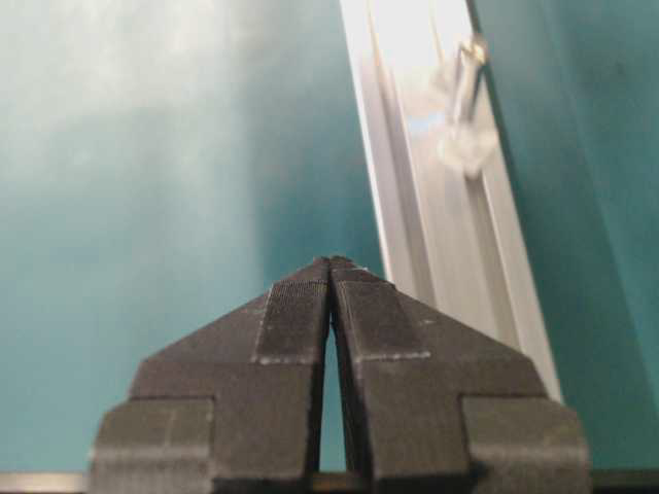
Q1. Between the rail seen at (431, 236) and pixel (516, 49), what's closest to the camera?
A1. Should be the rail seen at (431, 236).

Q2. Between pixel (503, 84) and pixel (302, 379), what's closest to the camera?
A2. Should be pixel (302, 379).

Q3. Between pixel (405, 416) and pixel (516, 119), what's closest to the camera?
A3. Should be pixel (405, 416).

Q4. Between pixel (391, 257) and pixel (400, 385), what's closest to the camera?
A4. Should be pixel (400, 385).

